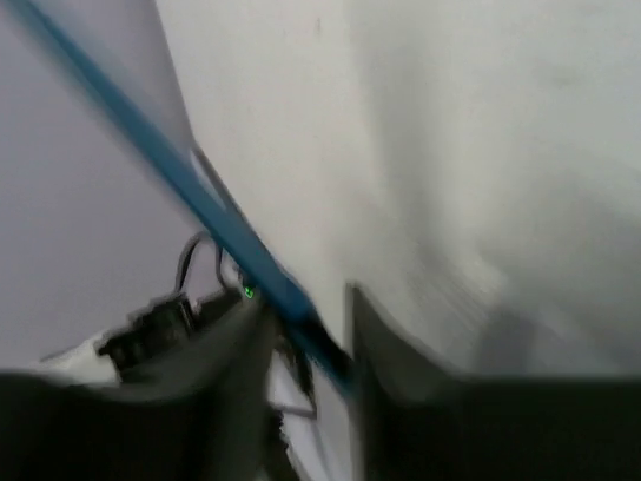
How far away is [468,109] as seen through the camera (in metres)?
0.106

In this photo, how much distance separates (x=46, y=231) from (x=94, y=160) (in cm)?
12.7

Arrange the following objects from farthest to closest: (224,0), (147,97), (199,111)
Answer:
(147,97) > (199,111) > (224,0)

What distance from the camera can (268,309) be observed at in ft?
0.403

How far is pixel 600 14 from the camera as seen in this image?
7.1 centimetres

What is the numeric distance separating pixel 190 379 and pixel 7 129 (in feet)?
2.114

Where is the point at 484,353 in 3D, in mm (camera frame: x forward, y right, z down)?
(133, 48, 33)

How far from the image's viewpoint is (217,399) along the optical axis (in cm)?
7.0

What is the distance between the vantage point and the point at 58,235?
671 mm

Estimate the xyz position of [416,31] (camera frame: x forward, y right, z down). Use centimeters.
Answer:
(11.4, 2.4, -5.2)

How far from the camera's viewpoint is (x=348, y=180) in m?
0.184

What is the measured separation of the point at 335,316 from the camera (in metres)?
0.268

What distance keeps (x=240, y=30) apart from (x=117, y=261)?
1.880 feet

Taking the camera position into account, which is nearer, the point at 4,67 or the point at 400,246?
the point at 400,246

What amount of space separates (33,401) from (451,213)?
0.360 feet

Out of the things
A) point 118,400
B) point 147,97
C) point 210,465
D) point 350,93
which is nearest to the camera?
point 118,400

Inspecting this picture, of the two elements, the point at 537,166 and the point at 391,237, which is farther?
the point at 391,237

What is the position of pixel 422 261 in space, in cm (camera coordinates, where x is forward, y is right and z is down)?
(15.0, 3.3, 0.7)

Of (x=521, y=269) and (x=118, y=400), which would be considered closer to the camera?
(x=118, y=400)

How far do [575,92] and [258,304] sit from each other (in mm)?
86

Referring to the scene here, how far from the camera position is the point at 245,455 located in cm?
9.3

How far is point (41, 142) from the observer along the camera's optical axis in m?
0.601

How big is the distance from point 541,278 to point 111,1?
0.614 m
